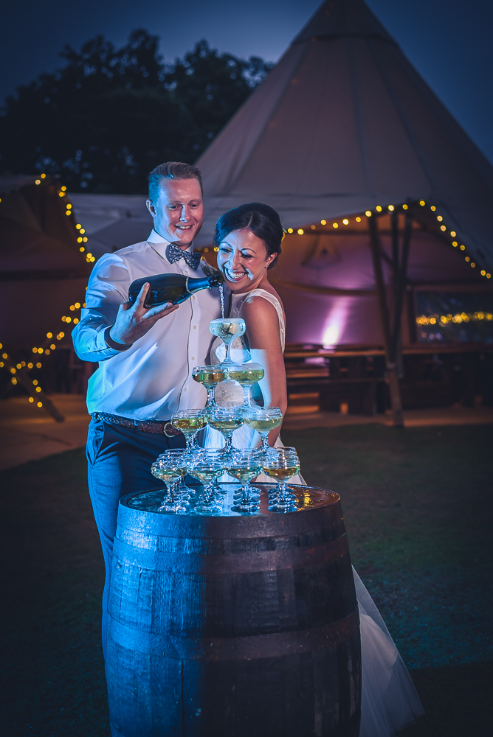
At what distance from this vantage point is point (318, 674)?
1424 millimetres

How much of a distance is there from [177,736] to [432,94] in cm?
1106

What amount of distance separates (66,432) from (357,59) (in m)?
7.18

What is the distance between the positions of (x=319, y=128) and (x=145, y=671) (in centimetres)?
906

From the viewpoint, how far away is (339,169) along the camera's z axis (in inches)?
344

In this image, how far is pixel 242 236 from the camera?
2.06m

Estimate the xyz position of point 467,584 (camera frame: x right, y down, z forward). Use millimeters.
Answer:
(1155, 1132, 3346)

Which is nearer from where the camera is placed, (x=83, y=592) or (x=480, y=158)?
(x=83, y=592)

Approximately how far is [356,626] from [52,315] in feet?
31.4

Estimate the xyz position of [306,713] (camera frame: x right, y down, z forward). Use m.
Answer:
(0.13, 0.76, 1.41)

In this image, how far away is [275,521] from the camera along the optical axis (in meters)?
1.45

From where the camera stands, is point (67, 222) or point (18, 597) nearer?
point (18, 597)

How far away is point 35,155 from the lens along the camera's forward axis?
22125 mm

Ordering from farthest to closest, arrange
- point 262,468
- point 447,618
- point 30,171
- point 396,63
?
1. point 30,171
2. point 396,63
3. point 447,618
4. point 262,468

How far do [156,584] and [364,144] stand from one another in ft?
28.2

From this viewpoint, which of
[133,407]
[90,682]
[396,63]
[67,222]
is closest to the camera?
[133,407]

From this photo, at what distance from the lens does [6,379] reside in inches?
585

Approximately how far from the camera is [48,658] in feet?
8.68

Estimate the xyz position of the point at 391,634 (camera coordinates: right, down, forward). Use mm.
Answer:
(637, 1169, 2812)

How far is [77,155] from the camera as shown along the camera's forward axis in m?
21.9

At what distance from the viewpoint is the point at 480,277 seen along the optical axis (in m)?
13.7

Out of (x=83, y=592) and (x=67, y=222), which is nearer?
(x=83, y=592)

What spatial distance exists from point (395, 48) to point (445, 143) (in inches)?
89.4
